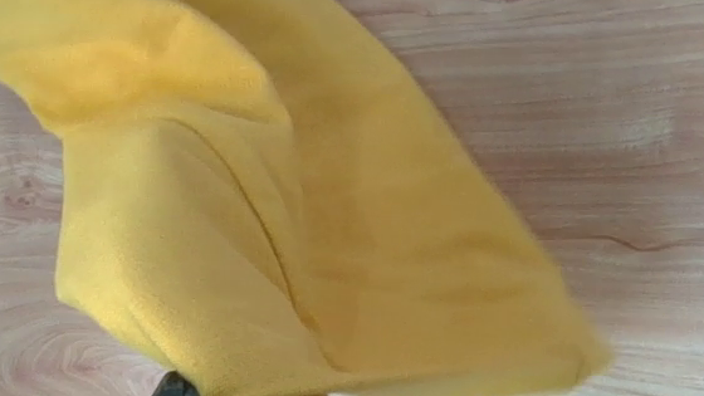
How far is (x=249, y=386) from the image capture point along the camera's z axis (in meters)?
0.129

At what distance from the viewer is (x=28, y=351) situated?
46.4 centimetres

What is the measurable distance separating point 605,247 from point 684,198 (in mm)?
33

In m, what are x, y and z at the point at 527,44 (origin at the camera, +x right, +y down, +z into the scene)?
(0.071, -0.063, 0.367)

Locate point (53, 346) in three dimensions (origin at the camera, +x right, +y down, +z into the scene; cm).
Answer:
(-17.8, 8.8, 45.8)

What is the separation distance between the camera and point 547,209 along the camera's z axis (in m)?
0.358

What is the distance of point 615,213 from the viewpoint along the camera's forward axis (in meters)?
0.348

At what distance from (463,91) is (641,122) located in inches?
2.86

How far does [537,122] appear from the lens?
36.2 centimetres

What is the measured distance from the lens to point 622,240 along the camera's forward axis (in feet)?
1.136

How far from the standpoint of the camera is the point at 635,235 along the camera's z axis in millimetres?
345

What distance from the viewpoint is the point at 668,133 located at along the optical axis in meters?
0.344
